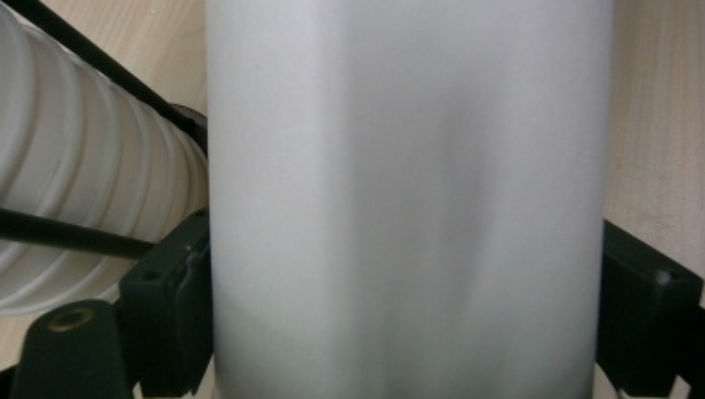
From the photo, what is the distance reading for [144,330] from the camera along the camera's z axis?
0.205 ft

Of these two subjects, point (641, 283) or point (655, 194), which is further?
point (655, 194)

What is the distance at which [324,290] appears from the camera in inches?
2.16

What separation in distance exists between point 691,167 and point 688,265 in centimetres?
4.2

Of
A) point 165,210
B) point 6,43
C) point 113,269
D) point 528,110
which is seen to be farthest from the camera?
point 165,210

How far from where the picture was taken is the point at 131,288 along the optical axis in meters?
0.061

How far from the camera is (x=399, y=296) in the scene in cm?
5.5

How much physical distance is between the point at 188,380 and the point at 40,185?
0.213ft

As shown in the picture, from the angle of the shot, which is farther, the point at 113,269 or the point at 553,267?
the point at 113,269

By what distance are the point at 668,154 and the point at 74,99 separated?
21.5 centimetres

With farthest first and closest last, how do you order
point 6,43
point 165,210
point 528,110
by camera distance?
point 165,210 → point 6,43 → point 528,110

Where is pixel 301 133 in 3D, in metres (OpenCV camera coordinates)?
(-0.007, -0.009, 0.053)

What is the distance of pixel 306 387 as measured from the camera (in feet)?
0.186

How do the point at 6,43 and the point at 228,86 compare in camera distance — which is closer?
the point at 228,86

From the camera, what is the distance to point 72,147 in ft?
0.331

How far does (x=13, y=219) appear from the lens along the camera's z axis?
3.25 inches

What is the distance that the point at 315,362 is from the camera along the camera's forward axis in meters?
0.056

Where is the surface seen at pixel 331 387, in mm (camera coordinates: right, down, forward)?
(-3, 27, 56)

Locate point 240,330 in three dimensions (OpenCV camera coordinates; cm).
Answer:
(-1.8, 2.1, 6.2)

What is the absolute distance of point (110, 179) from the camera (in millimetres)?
113

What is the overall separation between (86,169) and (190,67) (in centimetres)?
11.6

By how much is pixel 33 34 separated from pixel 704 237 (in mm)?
237

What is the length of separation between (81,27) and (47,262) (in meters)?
0.185
